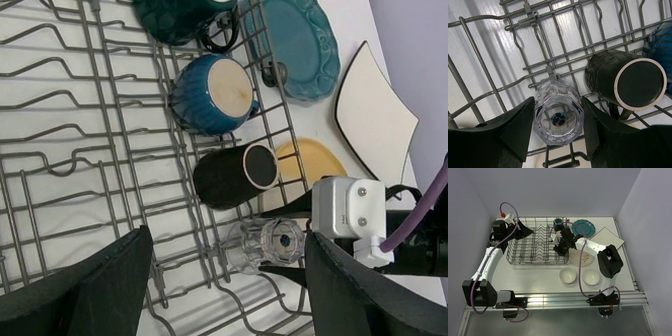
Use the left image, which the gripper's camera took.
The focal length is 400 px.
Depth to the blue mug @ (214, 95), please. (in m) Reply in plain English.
Measured from the camera, the blue mug @ (214, 95) is 0.399 m away.

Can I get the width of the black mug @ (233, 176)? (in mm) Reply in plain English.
A grasp on the black mug @ (233, 176) requires a jaw opening of about 61 mm.

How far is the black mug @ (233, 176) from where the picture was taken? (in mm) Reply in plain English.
From where the picture was taken, the black mug @ (233, 176) is about 400 mm away.

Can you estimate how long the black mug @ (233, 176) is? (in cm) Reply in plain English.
The maximum extent of the black mug @ (233, 176) is roughly 9.5 cm.

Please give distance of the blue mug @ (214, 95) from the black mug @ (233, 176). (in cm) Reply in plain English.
Going straight from the blue mug @ (214, 95) to the black mug @ (233, 176) covers 8.4 cm.

